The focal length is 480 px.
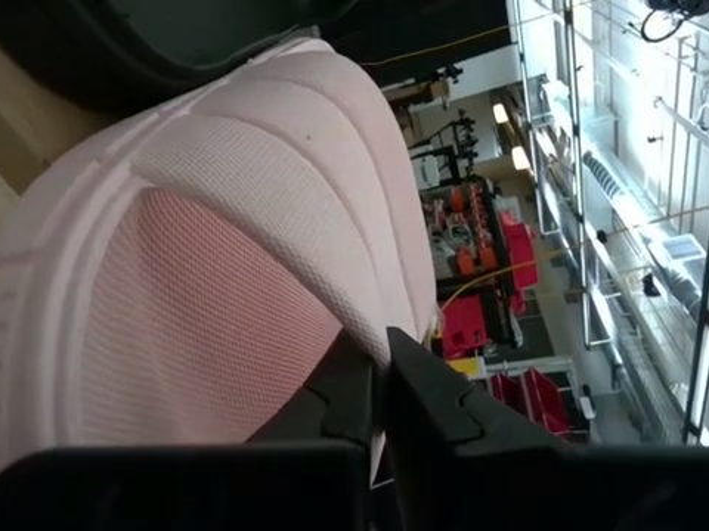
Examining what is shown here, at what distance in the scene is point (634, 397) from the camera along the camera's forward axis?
4.502 meters

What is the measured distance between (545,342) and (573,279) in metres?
0.681

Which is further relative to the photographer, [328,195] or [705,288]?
[705,288]

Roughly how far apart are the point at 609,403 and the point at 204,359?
17.194ft

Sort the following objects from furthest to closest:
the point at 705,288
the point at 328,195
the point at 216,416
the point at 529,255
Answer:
the point at 705,288, the point at 529,255, the point at 216,416, the point at 328,195

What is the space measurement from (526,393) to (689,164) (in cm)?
245.1

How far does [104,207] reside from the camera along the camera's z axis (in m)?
0.088

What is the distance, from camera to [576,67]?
4.460m

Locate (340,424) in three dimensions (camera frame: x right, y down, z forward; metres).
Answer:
(-0.002, 0.021, 0.063)

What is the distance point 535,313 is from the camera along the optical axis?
487.8 cm

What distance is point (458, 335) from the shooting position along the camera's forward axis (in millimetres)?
2776

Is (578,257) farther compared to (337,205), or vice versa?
(578,257)

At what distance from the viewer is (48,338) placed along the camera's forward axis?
0.262 ft

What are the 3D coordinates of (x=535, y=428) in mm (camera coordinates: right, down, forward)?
(23, 21, 62)

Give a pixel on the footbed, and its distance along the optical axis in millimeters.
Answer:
(297,354), 149 millimeters

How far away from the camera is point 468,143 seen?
195.68 inches

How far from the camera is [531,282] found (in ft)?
9.367

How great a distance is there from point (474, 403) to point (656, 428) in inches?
205.43
